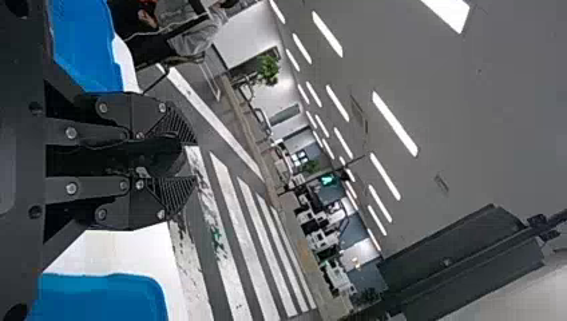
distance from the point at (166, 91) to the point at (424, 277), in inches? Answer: About 129.6 inches
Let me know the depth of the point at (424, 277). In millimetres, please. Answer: About 1386 millimetres
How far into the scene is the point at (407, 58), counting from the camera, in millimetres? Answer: About 3478 millimetres
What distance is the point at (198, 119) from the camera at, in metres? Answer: About 4.226 metres
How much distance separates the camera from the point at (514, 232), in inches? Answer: About 54.1 inches
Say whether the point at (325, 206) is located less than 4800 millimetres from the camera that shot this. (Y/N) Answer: N
